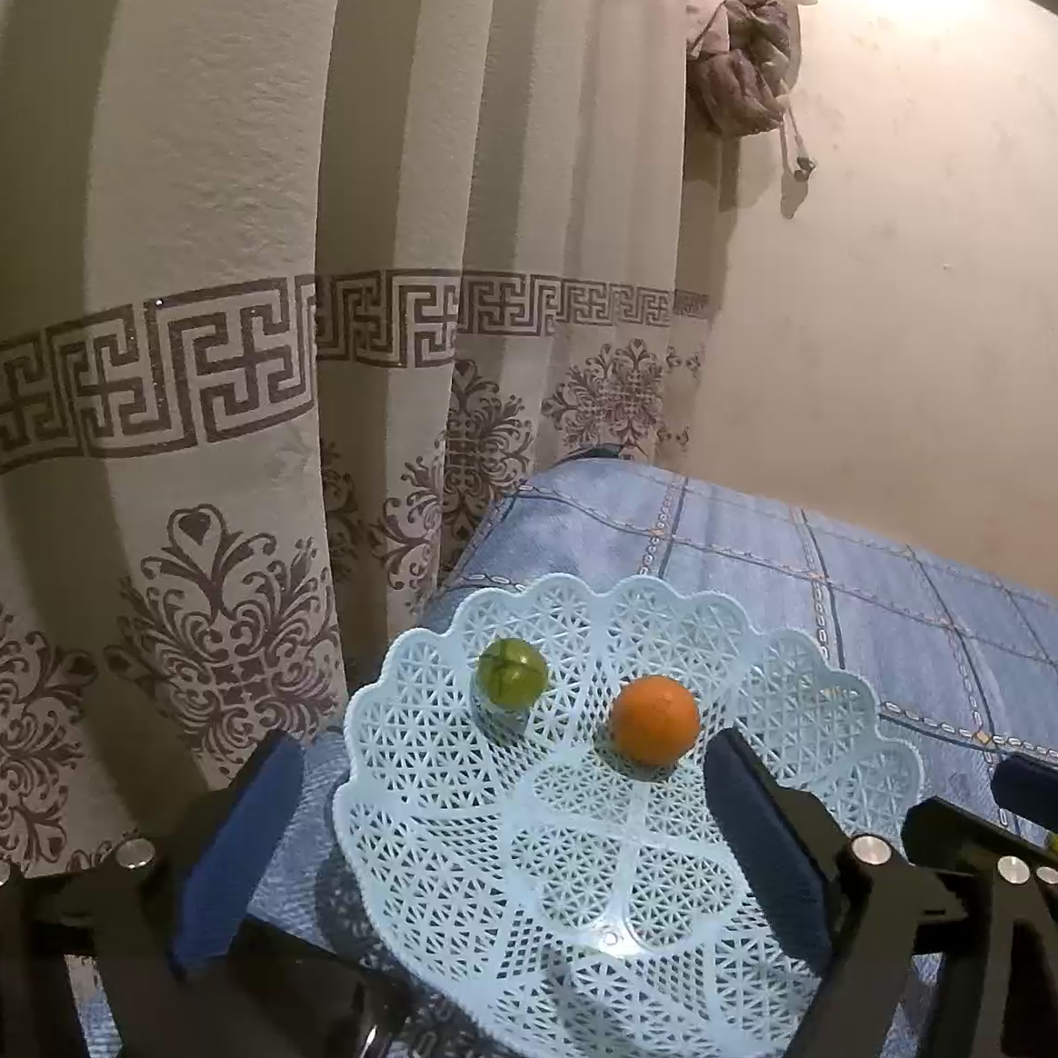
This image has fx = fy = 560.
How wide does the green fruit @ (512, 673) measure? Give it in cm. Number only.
2.9
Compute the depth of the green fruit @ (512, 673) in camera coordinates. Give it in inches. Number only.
8.6
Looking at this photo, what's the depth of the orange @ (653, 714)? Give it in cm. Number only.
21.9
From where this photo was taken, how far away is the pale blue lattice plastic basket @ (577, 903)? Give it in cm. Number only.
17.6
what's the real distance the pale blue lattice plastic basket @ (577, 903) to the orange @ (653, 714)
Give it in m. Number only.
0.083
